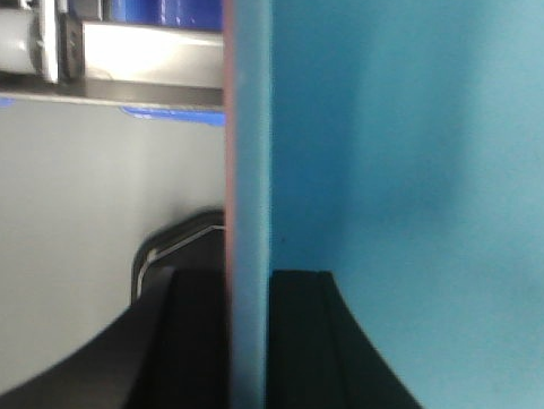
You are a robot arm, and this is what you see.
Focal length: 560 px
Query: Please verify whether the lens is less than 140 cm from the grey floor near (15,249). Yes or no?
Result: Yes.
